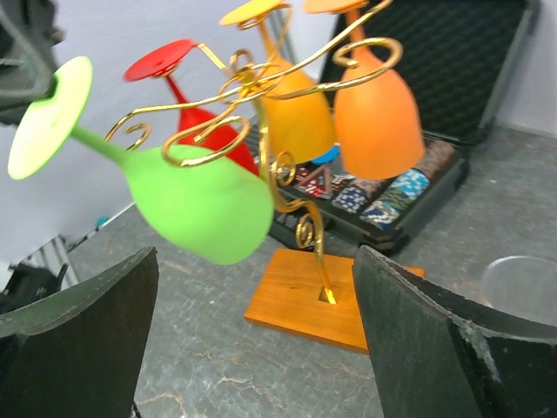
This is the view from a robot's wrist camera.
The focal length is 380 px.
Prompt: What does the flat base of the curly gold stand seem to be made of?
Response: Wood

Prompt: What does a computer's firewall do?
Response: It filters network traffic to block connections that aren't allowed.

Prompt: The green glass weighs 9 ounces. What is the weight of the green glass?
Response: The green glass weighs 9 ounces.

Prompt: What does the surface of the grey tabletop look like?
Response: Mottled, with thin pale lines

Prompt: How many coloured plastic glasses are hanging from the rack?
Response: There are four glasses hanging from it.

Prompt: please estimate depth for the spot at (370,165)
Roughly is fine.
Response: about 37 cm

